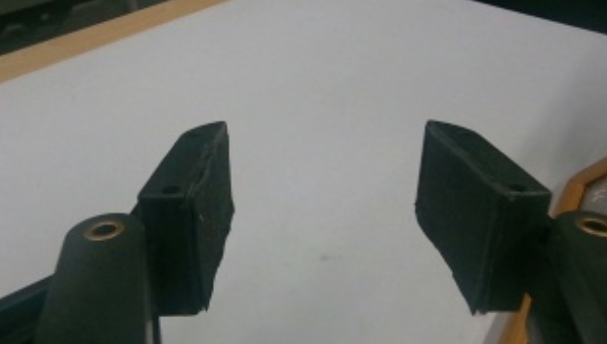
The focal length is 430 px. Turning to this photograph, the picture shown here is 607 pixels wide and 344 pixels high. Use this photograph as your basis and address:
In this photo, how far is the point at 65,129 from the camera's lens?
0.30 metres

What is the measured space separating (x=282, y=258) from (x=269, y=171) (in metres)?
0.07

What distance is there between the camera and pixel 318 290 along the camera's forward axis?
0.686 feet

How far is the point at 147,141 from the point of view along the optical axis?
29.0 cm

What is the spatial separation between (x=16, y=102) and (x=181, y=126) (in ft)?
0.43

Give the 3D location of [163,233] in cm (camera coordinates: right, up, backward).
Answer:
(-2.6, -1.2, -7.9)

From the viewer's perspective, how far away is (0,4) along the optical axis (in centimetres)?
134.5

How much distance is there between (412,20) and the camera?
1.517ft

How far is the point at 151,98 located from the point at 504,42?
34.3 cm

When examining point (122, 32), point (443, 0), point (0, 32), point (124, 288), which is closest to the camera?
point (124, 288)

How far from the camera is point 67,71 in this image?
35.6 cm

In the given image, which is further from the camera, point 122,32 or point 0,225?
point 122,32

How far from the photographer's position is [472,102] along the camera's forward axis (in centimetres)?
34.2

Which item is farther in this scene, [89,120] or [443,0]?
[443,0]

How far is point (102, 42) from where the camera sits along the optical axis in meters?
0.42

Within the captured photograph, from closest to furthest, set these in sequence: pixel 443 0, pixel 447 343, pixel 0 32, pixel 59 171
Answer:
pixel 447 343, pixel 59 171, pixel 443 0, pixel 0 32

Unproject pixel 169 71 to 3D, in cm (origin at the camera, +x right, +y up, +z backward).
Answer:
(-11.4, 8.6, -36.1)

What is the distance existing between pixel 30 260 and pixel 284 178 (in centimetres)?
14.5

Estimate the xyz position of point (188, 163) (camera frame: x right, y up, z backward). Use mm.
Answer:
(-24, 2, -90)

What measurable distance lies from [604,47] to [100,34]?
1.685ft

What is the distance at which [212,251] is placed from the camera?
9.1 centimetres

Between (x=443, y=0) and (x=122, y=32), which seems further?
(x=443, y=0)

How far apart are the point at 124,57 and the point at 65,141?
0.397 ft
